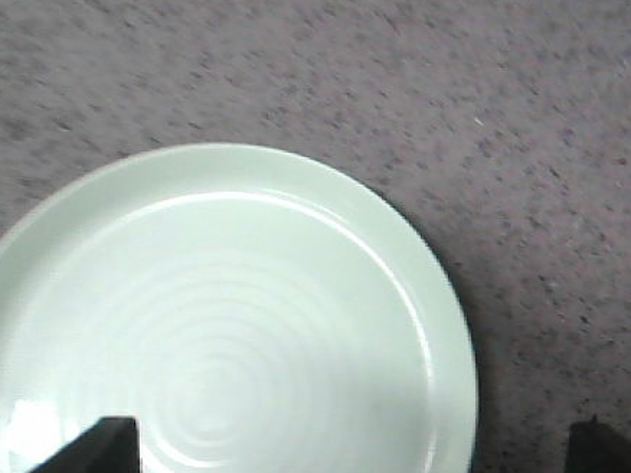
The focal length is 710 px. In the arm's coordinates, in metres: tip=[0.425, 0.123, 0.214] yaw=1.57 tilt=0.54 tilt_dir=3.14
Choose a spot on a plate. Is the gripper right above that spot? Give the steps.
Plate: pixel (225, 294)
Spot straight below the gripper: (345, 437)
Error right in the picture ≈ -0.047 m
Error up in the picture ≈ 0.053 m
Picture right, in the arm's axes = (cos(yaw), sin(yaw)) = (cos(1.57), sin(1.57)) = (0.001, 1.000)
Picture up, in the arm's axes = (-sin(yaw), cos(yaw)) = (-1.000, 0.001)
Move = error right × picture right + error up × picture up = -0.047 × (0.001, 1.000) + 0.053 × (-1.000, 0.001) = (-0.053, -0.047) m
Goal = tip + move = (0.425, 0.123) + (-0.053, -0.047) = (0.372, 0.076) m
Length of the move = √((-0.053)² + (-0.047)²) = 0.071 m
Lined up (within 0.02 m)? 0.071 ≥ 0.02, so no
